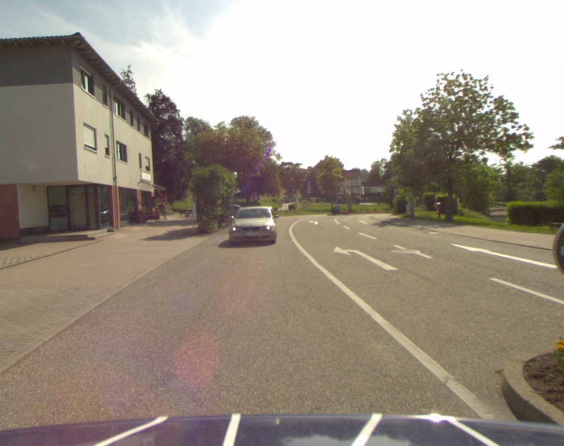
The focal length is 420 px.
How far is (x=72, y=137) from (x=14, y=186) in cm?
350

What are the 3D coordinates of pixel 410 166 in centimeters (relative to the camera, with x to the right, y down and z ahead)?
(1000, -456, 3466)

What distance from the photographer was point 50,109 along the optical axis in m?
17.6

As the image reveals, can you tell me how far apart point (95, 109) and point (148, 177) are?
41.3 ft

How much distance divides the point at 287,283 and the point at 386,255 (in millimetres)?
5130

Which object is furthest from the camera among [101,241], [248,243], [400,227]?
[400,227]

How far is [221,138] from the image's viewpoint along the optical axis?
33279 mm

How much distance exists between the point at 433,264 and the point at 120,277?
765cm

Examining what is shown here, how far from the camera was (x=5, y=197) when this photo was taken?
17.6 meters

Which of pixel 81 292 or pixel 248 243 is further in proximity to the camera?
pixel 248 243

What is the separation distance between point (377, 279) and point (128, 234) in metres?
16.1

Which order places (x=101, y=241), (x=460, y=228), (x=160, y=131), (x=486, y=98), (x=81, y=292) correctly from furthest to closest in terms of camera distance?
(x=160, y=131) → (x=486, y=98) → (x=460, y=228) → (x=101, y=241) → (x=81, y=292)

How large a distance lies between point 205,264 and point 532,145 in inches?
1131

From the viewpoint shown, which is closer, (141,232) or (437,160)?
(141,232)

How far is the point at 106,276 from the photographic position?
9.42m

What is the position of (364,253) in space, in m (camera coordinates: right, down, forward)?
(2.41, 0.91, 13.10)

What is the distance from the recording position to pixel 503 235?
17579 mm

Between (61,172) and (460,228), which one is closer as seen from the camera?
(61,172)

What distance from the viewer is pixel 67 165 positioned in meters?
17.9

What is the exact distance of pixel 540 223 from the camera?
1339 inches

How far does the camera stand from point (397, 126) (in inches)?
1378

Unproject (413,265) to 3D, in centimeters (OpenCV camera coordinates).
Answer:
(313, 103, 1073)

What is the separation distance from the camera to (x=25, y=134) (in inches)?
691
